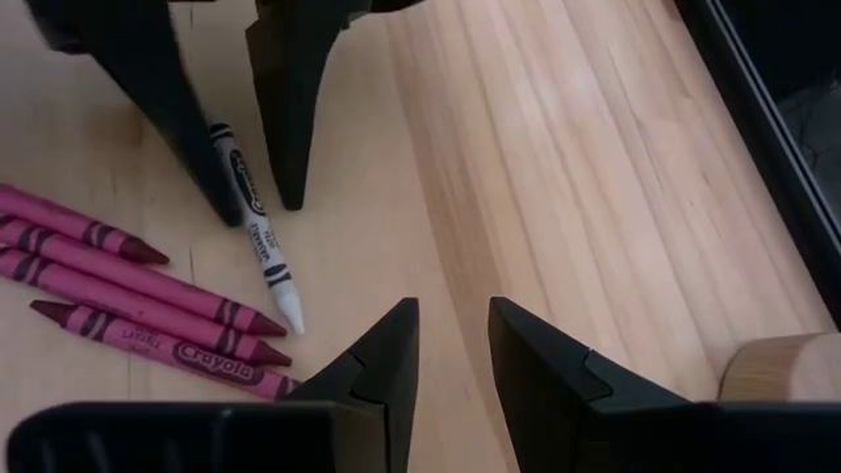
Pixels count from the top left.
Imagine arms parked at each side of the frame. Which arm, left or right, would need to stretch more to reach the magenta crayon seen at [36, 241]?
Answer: right
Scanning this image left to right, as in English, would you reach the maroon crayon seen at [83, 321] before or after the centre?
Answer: before
